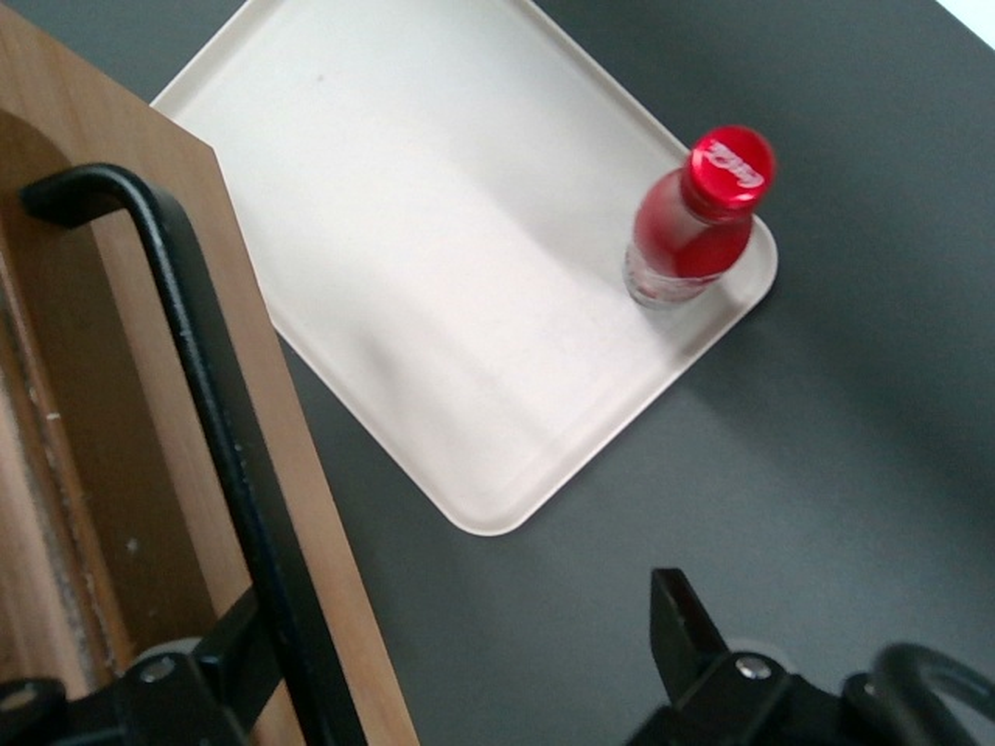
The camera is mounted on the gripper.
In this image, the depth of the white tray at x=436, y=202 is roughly 0.400 meters.
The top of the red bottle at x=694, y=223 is 0.182 meters above the work surface.
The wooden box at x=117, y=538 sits 0.126 meters from the camera.
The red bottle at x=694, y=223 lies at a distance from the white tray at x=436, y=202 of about 0.215 meters.
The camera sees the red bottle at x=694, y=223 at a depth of 0.230 meters.
